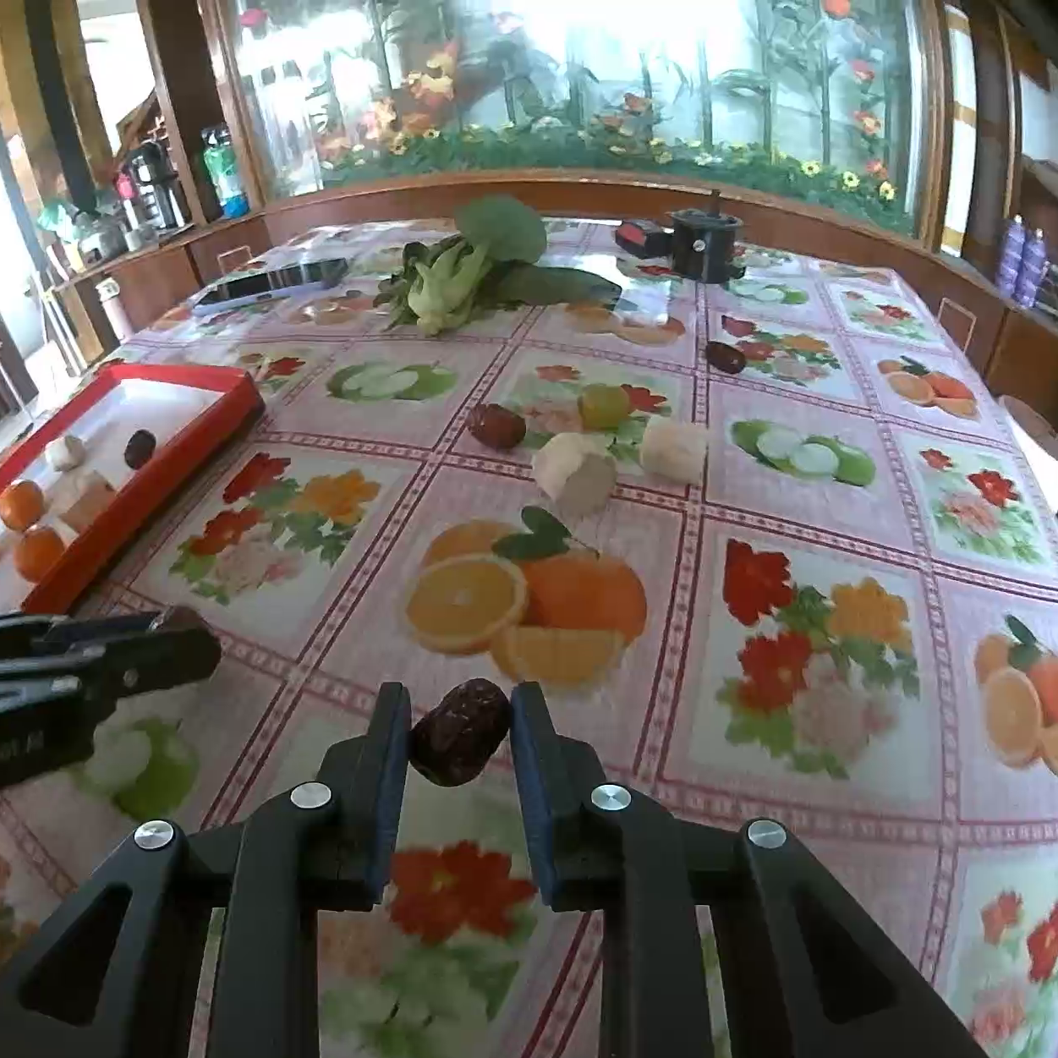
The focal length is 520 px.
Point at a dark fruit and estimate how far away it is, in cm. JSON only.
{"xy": [492, 425], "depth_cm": 23.3}
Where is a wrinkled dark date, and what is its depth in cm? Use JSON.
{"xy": [459, 734], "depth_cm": 11.0}
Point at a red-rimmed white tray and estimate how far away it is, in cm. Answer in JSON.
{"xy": [172, 395], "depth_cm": 33.4}
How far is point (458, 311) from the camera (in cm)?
33.4
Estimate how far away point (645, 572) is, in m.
0.188
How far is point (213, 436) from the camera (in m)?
0.263
